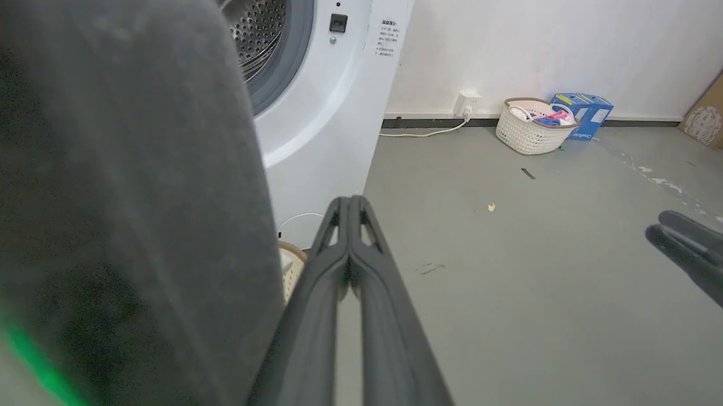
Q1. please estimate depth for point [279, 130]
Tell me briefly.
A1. From the lens, point [279, 130] is about 19 inches away.

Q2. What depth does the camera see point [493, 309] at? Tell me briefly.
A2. Point [493, 309] sits 28 inches from the camera.

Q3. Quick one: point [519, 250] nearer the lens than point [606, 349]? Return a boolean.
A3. false

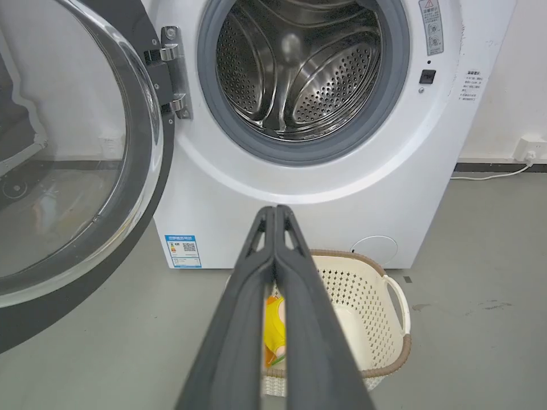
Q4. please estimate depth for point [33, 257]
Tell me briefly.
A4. From the lens, point [33, 257] is about 12 inches away.

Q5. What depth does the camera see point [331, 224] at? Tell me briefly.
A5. Point [331, 224] sits 24 inches from the camera.

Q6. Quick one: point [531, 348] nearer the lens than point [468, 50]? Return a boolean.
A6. false

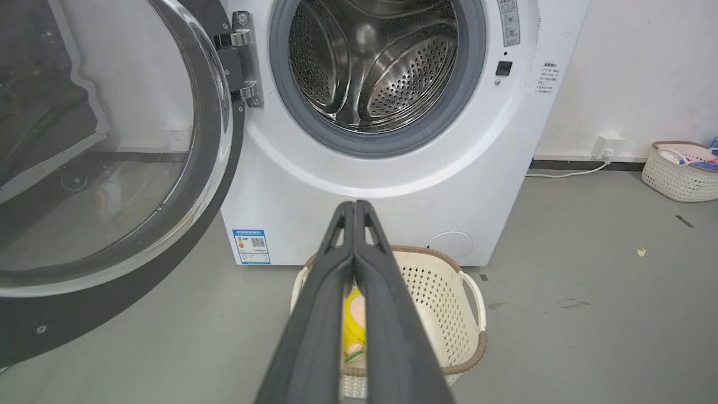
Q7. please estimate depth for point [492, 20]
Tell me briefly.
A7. From the lens, point [492, 20] is about 16 inches away.

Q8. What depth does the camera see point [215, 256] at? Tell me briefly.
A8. Point [215, 256] sits 30 inches from the camera.

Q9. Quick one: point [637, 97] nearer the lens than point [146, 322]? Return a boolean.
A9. false

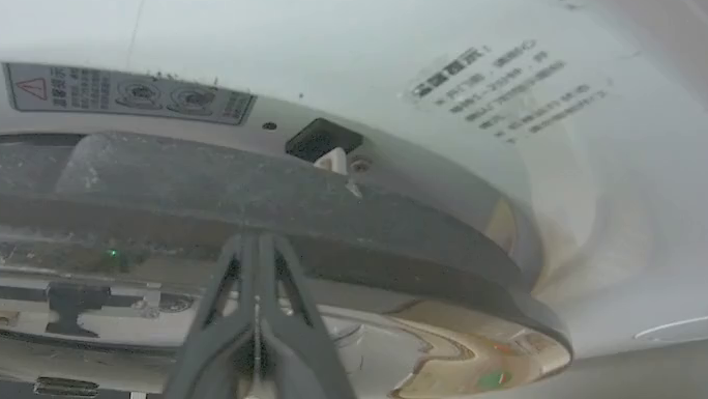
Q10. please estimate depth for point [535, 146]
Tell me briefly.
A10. From the lens, point [535, 146] is about 6 inches away.

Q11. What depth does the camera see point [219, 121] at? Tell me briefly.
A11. Point [219, 121] sits 6 inches from the camera.

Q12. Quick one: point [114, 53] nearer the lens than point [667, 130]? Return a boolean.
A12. true

